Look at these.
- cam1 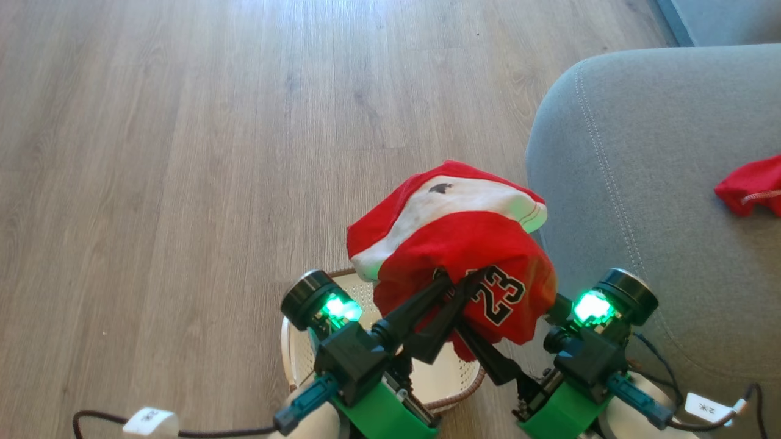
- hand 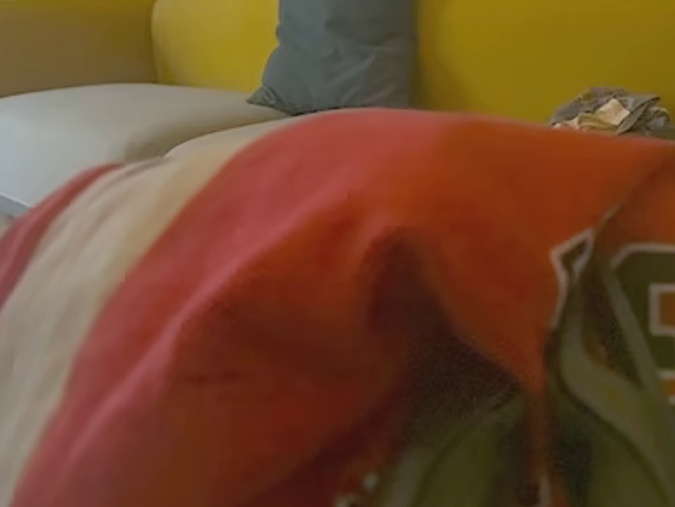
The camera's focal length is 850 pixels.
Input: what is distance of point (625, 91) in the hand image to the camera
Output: About 4.3 feet.
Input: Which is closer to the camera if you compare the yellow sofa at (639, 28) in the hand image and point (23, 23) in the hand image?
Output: The yellow sofa at (639, 28) in the hand image.
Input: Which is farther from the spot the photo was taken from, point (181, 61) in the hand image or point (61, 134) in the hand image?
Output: Point (181, 61) in the hand image.
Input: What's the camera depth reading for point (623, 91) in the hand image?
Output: About 4.4 feet.
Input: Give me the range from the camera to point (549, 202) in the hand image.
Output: About 0.4 feet.
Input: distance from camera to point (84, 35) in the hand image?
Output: About 9.1 feet.
